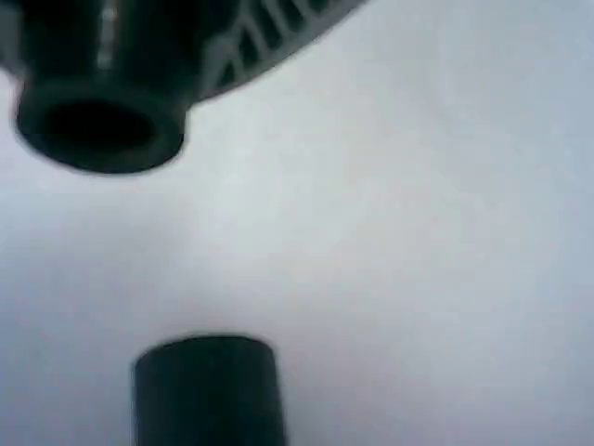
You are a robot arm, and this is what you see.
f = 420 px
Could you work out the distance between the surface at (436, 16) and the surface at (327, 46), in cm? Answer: I get 3.6 centimeters.
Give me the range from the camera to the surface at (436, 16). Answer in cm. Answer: The depth is 13.5 centimeters.
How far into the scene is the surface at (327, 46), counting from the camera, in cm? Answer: 14.1 centimeters or so.
